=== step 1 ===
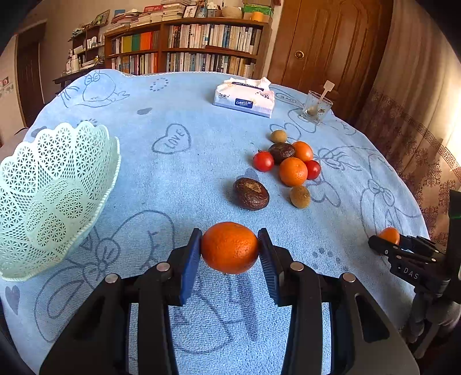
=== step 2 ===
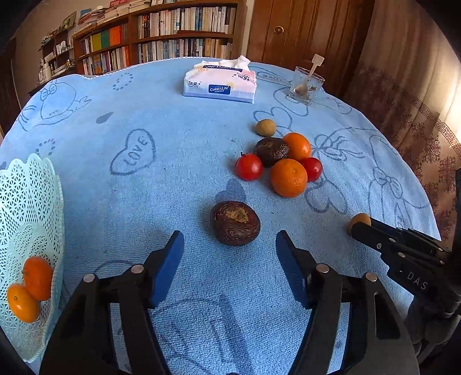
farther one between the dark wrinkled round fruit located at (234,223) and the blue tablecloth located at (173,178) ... The blue tablecloth
